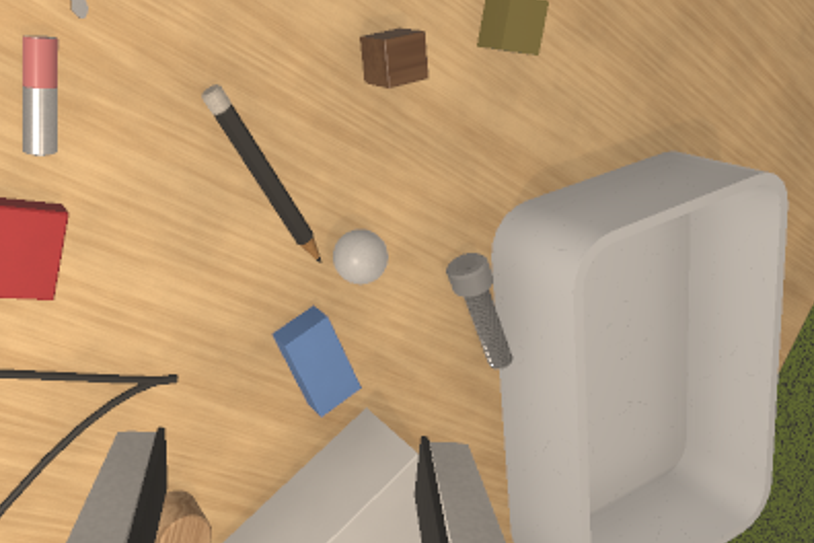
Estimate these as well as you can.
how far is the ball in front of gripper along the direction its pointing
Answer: About 27.9 centimetres
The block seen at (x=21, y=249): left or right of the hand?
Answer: Left
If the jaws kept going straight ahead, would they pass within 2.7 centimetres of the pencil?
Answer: No
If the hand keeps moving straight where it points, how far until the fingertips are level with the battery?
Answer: About 23.3 centimetres
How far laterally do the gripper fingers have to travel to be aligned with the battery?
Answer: Left by 11.2 centimetres
